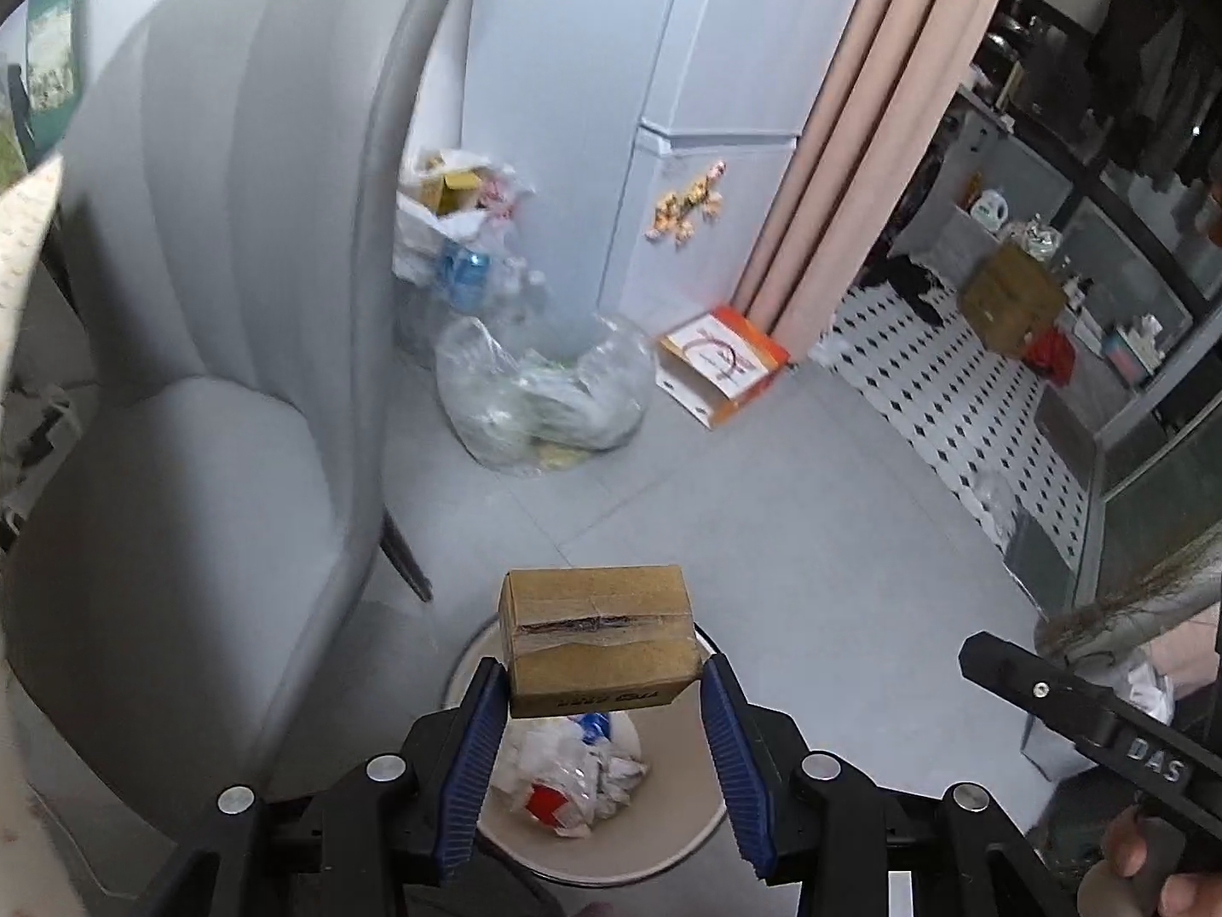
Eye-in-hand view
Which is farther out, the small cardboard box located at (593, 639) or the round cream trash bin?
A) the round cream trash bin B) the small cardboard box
A
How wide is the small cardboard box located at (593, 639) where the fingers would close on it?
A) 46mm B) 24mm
A
